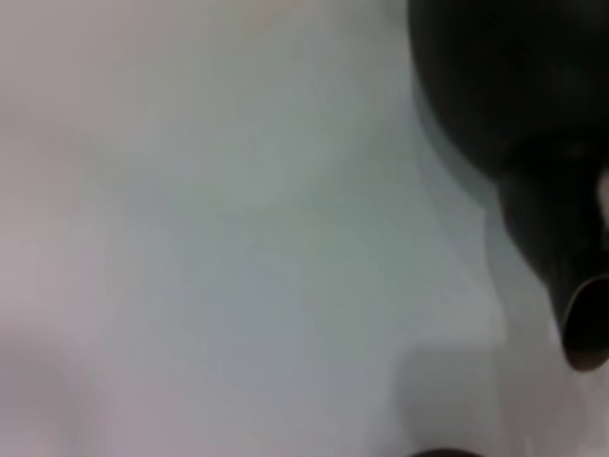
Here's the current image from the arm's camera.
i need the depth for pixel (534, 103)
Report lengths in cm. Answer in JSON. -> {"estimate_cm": 14.0}
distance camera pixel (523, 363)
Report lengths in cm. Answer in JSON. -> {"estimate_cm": 19.4}
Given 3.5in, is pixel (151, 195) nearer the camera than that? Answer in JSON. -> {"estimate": false}
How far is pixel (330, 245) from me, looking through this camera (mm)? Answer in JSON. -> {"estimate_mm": 191}
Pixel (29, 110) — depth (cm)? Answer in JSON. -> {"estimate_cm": 18.4}
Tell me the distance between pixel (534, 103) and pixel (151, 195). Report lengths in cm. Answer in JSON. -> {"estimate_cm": 11.6}
